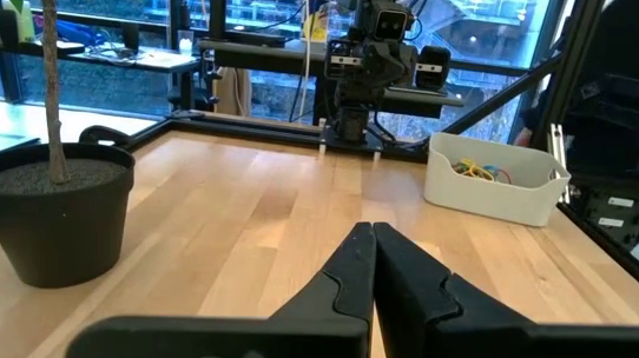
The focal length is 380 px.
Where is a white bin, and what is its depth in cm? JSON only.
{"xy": [519, 203], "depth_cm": 53.4}
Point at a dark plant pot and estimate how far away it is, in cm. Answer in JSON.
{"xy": [58, 229], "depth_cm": 29.3}
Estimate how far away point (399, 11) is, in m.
0.554
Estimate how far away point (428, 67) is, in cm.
58.5
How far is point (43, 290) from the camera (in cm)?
31.9
